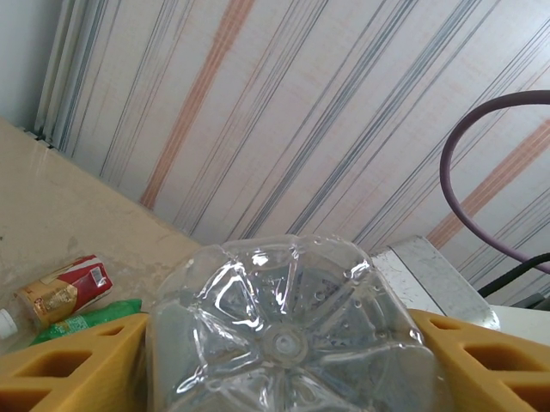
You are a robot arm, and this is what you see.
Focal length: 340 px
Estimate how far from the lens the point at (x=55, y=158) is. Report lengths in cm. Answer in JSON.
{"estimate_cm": 63.5}
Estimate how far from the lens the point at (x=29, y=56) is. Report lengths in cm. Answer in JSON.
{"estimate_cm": 64.3}
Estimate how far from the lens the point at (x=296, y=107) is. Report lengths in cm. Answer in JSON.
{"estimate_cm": 59.4}
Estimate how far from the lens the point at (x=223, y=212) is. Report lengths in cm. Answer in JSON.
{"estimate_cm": 70.8}
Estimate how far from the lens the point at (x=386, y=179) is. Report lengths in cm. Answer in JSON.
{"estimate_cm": 61.2}
